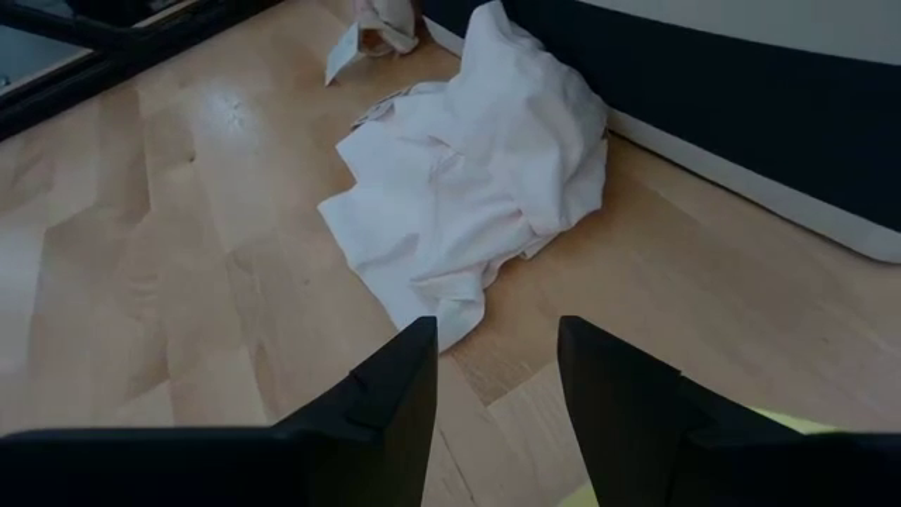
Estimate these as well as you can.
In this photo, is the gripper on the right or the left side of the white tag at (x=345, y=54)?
Right.
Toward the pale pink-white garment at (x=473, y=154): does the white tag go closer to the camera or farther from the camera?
Closer.
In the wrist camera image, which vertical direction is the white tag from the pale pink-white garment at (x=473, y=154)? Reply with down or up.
Up.
